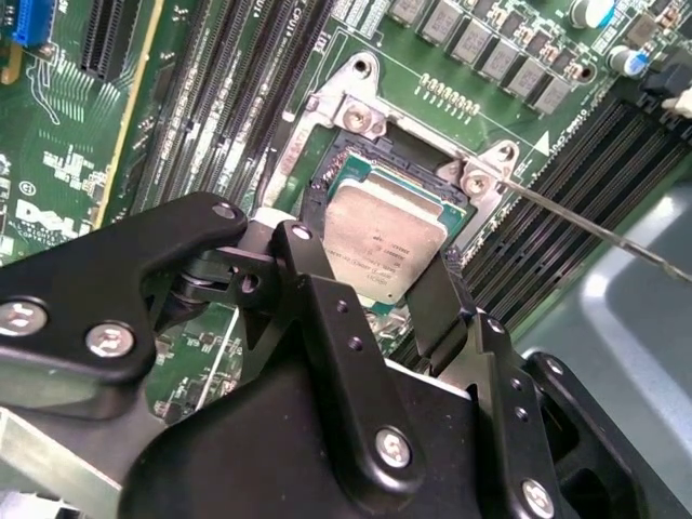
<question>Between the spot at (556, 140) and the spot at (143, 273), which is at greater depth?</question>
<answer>spot at (556, 140)</answer>
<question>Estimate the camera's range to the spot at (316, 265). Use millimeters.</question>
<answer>103</answer>
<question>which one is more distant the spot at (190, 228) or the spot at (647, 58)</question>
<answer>spot at (647, 58)</answer>
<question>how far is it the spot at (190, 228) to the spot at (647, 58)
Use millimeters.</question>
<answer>140</answer>
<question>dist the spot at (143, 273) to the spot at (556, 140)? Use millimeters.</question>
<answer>132</answer>
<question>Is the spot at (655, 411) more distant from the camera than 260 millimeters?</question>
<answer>no</answer>
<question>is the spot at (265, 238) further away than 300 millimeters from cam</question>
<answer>no</answer>
